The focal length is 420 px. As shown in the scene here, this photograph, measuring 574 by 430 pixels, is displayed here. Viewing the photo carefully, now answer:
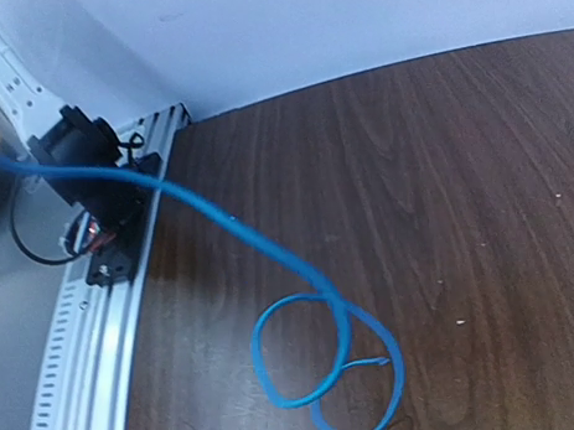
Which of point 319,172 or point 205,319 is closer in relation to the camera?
point 205,319

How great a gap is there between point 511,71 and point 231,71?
38.1 centimetres

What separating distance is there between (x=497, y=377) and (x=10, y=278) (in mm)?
601

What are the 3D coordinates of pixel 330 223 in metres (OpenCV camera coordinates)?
(0.040, 0.008, 0.385)

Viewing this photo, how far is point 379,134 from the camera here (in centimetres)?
44.1

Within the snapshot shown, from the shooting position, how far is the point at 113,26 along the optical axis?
51.9 cm

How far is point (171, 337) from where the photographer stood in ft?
1.19

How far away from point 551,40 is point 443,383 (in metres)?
0.48

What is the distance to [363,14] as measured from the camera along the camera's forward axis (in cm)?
52.0

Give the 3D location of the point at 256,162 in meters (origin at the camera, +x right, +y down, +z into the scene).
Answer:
(-0.035, -0.059, 0.477)

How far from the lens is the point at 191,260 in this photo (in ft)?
1.35

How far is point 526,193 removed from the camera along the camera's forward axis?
1.094 ft

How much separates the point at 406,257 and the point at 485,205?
0.288ft

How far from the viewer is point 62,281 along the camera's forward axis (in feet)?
1.51

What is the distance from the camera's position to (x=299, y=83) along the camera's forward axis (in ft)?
1.97

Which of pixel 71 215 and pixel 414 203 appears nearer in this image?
pixel 414 203

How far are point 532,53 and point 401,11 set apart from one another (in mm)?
185

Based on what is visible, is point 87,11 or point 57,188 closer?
point 57,188

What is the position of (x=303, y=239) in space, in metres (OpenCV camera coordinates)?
(0.015, 0.023, 0.383)

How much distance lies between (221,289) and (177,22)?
37.2 cm

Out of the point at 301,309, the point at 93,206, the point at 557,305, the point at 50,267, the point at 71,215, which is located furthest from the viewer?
the point at 71,215

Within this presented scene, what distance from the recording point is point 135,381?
34.3 cm

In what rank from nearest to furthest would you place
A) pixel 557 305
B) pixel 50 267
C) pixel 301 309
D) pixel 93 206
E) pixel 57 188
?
pixel 557 305 < pixel 301 309 < pixel 57 188 < pixel 93 206 < pixel 50 267
